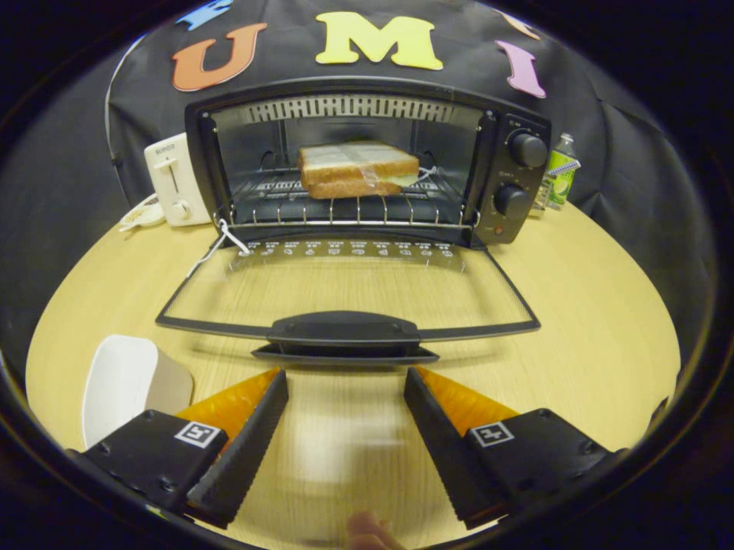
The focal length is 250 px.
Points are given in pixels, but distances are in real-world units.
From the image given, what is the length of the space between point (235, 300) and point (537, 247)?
0.347m

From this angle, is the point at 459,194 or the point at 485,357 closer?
the point at 485,357

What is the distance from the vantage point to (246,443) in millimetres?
66

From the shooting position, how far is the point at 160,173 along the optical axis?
207 mm

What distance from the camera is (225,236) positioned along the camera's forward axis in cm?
20.5

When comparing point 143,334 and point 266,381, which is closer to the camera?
point 266,381

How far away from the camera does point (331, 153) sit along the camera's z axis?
0.206 m

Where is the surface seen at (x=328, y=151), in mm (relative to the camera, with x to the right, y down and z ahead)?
(-35, -138, 214)

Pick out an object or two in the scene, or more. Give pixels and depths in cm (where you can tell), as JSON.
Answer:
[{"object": "wire rack", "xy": [343, 204]}, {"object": "table", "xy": [580, 321]}, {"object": "door handle", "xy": [343, 329], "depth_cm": 13.1}, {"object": "toaster oven", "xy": [507, 176], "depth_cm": 18.4}, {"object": "oven door", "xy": [346, 294], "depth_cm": 19.2}, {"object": "white dish", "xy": [121, 383]}]

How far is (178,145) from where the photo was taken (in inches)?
7.47

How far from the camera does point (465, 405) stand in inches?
3.72

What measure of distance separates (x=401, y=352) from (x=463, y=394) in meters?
0.046

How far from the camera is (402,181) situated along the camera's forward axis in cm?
19.5

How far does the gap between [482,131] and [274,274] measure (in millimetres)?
229

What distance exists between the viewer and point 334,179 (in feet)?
0.600

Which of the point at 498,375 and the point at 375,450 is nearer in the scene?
the point at 375,450

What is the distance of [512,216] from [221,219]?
27.4cm

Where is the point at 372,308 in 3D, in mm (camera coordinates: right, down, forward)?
(4, 28, 181)
